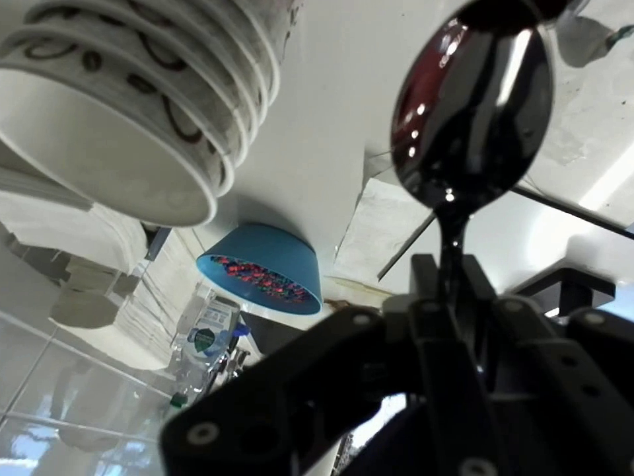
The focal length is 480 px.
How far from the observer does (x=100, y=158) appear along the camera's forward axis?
0.657ft

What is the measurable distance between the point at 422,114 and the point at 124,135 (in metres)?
0.12

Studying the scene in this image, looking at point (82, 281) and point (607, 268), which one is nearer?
point (607, 268)

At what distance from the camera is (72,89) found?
5.82 inches

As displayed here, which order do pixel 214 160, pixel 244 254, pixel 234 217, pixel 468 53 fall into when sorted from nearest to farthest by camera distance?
pixel 468 53, pixel 214 160, pixel 244 254, pixel 234 217

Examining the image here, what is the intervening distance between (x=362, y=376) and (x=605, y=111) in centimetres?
27.4

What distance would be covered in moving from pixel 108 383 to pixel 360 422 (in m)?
0.88

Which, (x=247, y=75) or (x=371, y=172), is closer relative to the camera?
(x=247, y=75)

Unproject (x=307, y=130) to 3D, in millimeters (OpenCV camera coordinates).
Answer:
(-8, -93, 424)

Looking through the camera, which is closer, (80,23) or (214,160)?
(80,23)

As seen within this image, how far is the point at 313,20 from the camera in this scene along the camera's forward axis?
321 millimetres

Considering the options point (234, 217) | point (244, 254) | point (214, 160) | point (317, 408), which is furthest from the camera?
point (234, 217)

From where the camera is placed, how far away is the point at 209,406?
93 mm

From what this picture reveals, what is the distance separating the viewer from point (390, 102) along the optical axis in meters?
0.36

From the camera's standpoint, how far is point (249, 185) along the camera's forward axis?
0.55 meters

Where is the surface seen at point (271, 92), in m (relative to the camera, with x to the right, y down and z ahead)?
(-0.020, -0.064, 0.215)

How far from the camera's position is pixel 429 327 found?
0.12 meters

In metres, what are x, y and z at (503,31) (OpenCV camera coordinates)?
(0.049, -0.054, 0.124)

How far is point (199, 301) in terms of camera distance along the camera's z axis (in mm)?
924

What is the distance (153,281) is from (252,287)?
140mm

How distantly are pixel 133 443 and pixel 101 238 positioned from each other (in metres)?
0.74

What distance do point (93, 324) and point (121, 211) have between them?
17.24 inches

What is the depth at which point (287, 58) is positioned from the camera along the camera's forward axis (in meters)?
0.36
